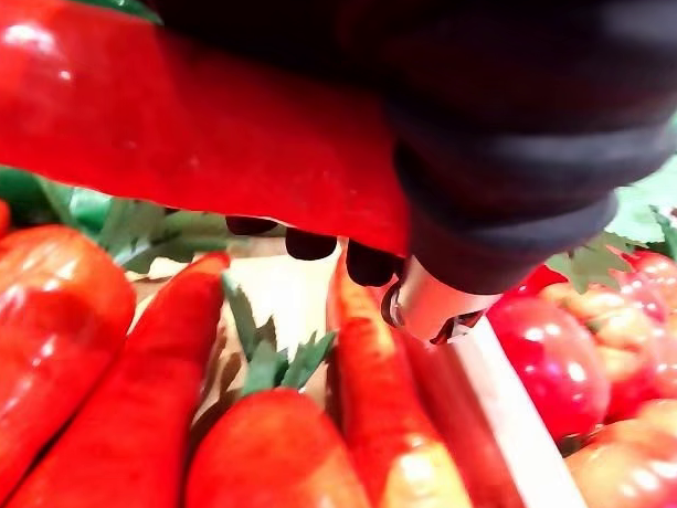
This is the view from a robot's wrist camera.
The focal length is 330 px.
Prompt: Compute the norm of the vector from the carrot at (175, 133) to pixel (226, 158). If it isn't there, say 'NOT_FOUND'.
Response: approx. 1.1 cm

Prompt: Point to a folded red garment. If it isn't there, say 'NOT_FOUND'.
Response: NOT_FOUND

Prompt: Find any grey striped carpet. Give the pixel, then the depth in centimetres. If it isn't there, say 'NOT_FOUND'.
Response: NOT_FOUND

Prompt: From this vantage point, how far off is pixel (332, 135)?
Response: approx. 7.4 cm

